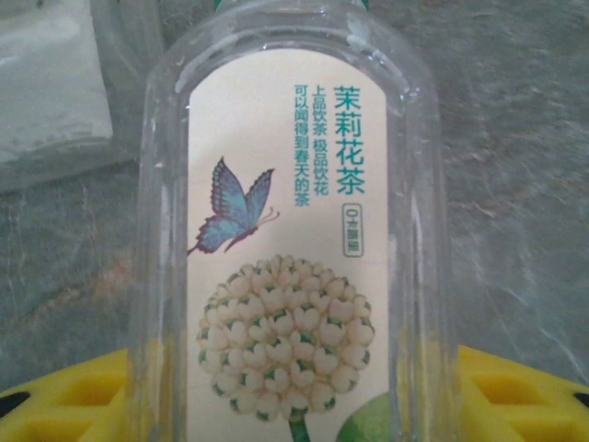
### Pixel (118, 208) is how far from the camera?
11.8 centimetres from the camera.

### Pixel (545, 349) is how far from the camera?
10.9 centimetres from the camera.

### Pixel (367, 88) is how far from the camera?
6.0 centimetres from the camera.

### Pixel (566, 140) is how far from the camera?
12.4 centimetres from the camera.

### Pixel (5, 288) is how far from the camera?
11.2 centimetres from the camera.

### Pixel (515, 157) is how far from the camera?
12.3 centimetres from the camera.

